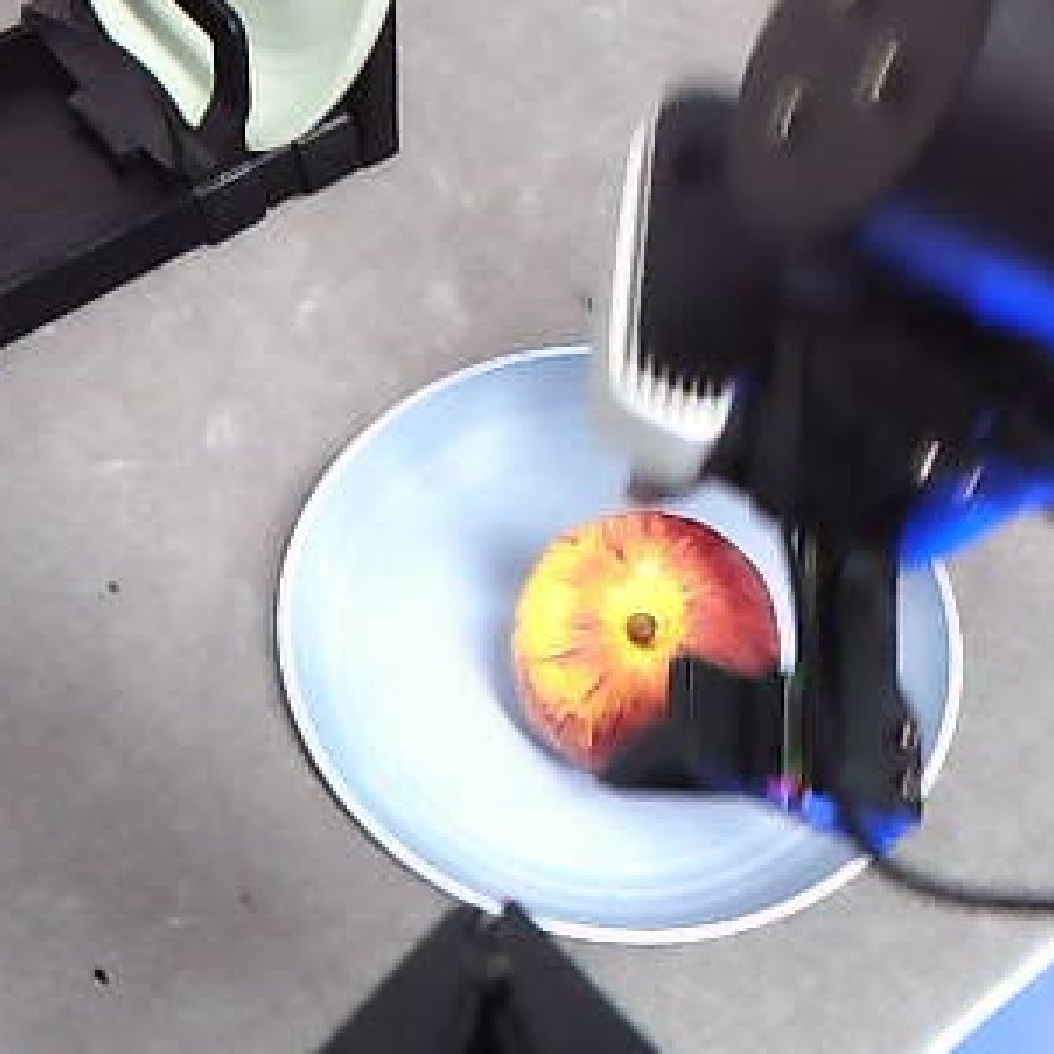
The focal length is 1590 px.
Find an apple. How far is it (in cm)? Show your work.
Position in the image: (642, 590)
Edges: (520, 688), (744, 558)
Size in pixels = sqrt((744 - 520)^2 + (688 - 558)^2) = 259 px
Actual size ≈ 7.0 cm
Distance from the camera = focal length * actual size / size in pixels = 1590 * 7.0 / 259 = 43.0 cm
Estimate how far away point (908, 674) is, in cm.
46.4
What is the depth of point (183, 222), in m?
0.538
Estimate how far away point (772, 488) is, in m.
0.329
